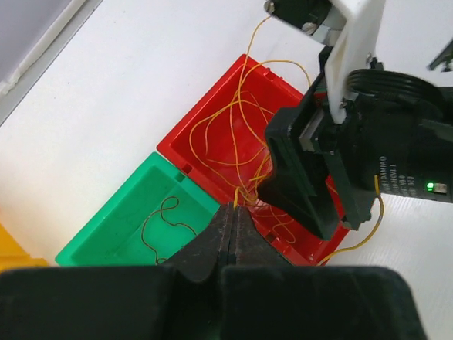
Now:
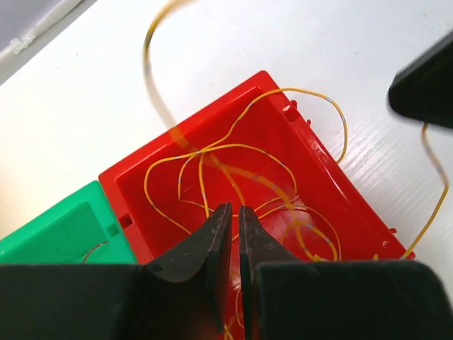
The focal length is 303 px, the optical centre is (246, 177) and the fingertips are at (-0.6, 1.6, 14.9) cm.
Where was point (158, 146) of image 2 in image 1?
[194, 113]
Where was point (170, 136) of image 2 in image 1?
[200, 104]
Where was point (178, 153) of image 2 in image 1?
[208, 114]
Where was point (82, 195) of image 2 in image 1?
[149, 163]
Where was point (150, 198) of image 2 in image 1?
[196, 154]
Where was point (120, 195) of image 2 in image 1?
[176, 154]
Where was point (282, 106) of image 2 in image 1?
[264, 72]
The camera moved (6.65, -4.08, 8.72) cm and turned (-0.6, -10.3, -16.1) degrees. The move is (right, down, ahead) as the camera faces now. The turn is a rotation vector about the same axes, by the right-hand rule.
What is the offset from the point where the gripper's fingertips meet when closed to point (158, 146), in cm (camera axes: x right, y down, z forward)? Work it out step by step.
Same point in image 1: (194, 113)
Lens distortion: small
With the camera's turn undone = (194, 113) rotated by (0.6, 10.3, 16.1) degrees = (268, 106)
Disparity in x = 268 - 158 = 110 px
Pixels from centre = 268 - 246 = 22 px
Depth = (focal length * move right - pixels from centre * move ahead) / disparity = (303 * 6.65 - 22 * 8.72) / 110 = (2014.95 - 191.84) / 110 = 1823.11 / 110 = 16.6 cm
Right of the camera = (x - centre x) * depth / focal length = (158 - 246) * 16.6 / 303 = -4.8 cm
Down from the camera = (y - centre y) * depth / focal length = (146 - 177) * 16.6 / 303 = -1.7 cm
Offset = (right, down, depth) - fingertips = (-4.8, -1.7, 16.6) - (-0.6, 1.6, 14.9) = (-4.2, -3.3, 1.7) cm
Would the fingertips close on that exact spot? no
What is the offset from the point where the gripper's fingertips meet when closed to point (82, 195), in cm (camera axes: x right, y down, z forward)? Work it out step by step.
Same point in image 1: (149, 163)
Lens distortion: small
With the camera's turn undone = (149, 163) rotated by (0.6, 10.3, 16.1) degrees = (213, 142)
Disparity in x = 213 - 82 = 131 px
Pixels from centre = 213 - 246 = -33 px
Depth = (focal length * move right - pixels from centre * move ahead) / disparity = (303 * 6.65 - (-33) * 8.72) / 131 = (2014.95 - (-287.76)) / 131 = 2302.71 / 131 = 17.6 cm
Right of the camera = (x - centre x) * depth / focal length = (82 - 246) * 17.6 / 303 = -9.5 cm
Down from the camera = (y - centre y) * depth / focal length = (195 - 177) * 17.6 / 303 = 1.0 cm
Offset = (right, down, depth) - fingertips = (-9.5, 1.0, 17.6) - (-0.6, 1.6, 14.9) = (-8.9, -0.6, 2.7) cm
Would the fingertips close on that exact spot? no
